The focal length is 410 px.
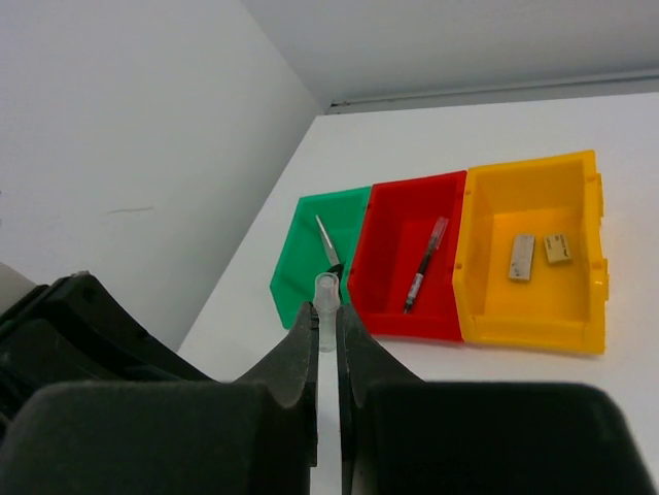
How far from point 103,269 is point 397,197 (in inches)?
20.00

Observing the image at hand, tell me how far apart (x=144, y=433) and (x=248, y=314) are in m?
0.625

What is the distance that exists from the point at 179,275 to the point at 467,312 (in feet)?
1.900

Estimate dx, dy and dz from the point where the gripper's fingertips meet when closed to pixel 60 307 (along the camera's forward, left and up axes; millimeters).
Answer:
(35, 124, -3)

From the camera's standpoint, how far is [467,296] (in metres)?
0.385

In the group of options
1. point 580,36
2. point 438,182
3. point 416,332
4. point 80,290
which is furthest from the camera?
point 580,36

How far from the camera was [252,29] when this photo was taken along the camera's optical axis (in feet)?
2.587

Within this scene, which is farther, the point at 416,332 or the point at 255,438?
the point at 416,332

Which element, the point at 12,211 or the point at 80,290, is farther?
the point at 12,211

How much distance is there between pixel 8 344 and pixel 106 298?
0.048m

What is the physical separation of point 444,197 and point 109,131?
53.3 centimetres

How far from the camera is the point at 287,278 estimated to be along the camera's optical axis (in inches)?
21.39

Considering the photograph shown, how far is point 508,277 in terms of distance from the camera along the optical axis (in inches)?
16.76

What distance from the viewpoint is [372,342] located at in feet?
0.336

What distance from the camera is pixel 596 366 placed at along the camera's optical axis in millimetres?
352

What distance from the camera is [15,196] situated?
0.575 metres

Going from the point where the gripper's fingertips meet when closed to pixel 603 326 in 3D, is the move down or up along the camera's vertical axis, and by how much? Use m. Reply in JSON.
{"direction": "down", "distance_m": 0.038}

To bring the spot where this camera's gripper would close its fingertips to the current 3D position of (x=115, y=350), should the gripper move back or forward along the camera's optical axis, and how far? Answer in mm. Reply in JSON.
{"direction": "forward", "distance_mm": 43}

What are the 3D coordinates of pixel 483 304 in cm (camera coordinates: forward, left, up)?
(42.5, -15.6, -5.7)

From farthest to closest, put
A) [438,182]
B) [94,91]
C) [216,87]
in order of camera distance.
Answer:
[216,87], [94,91], [438,182]

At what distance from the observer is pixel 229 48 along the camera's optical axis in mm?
762

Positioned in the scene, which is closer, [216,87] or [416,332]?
[416,332]

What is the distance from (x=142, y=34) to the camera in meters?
0.653

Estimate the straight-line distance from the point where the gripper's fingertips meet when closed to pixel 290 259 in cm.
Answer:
40.3

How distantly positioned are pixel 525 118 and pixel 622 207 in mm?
190

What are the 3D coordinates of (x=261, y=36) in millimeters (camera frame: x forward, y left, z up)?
(805, 147, 427)

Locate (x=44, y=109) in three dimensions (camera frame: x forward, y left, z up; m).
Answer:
(0.580, 0.420, 0.203)
